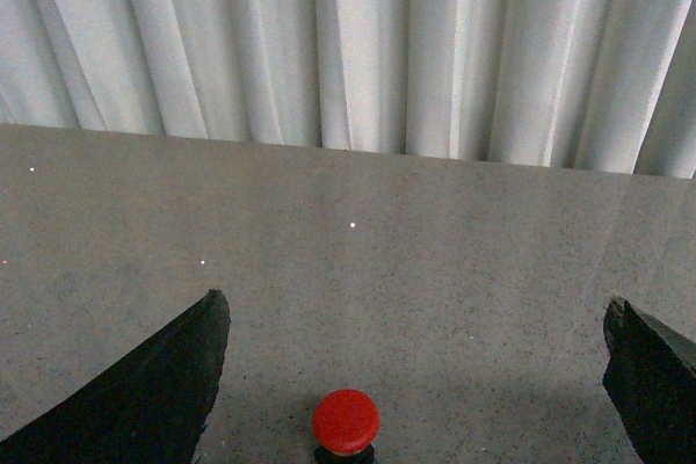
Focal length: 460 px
sideways move to the red button at pixel (347, 421)	0.022 meters left
fingertip plane to the red button at pixel (347, 421)	0.090 meters
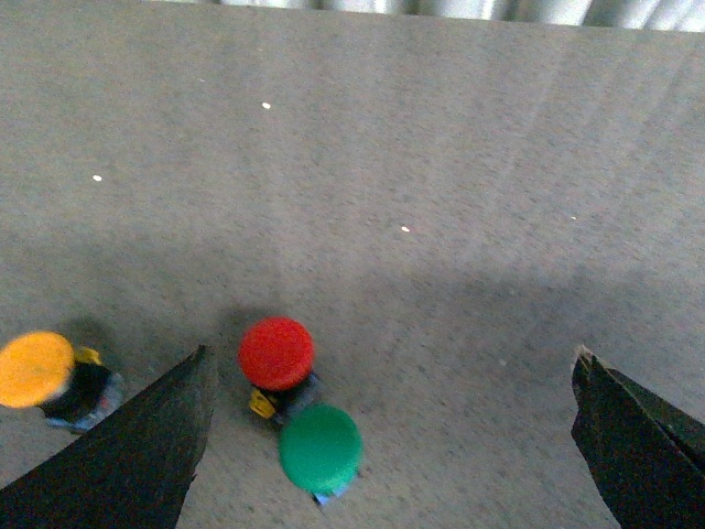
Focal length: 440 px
sideways move to the yellow button at pixel (39, 375)	0.157 meters left
fingertip plane to the yellow button at pixel (39, 375)	0.077 meters
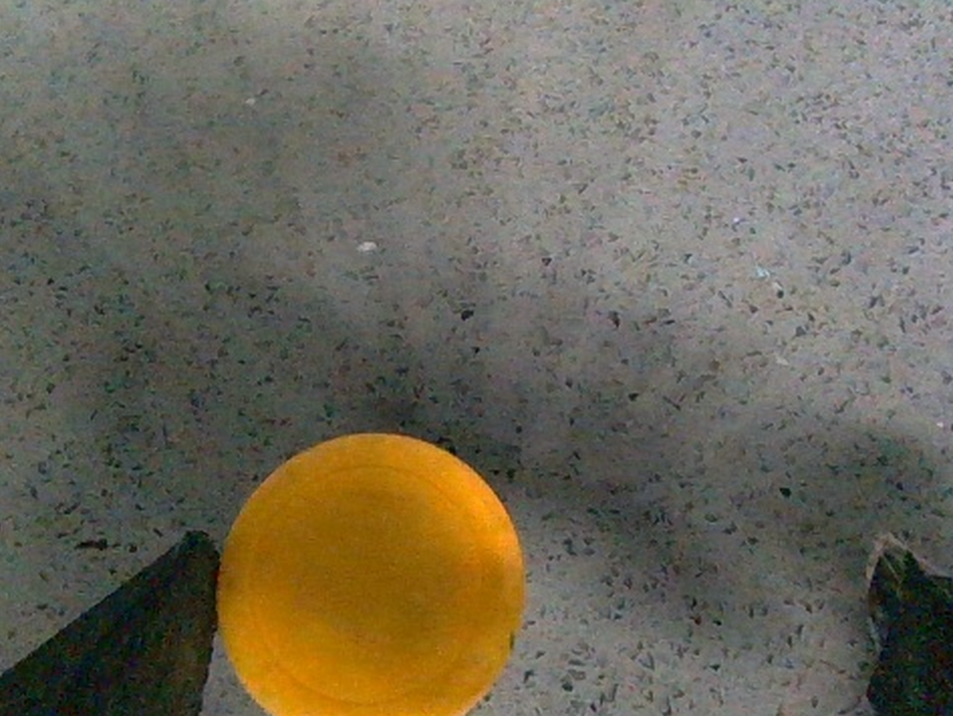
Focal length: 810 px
sideways move to the yellow button	0.020 meters left
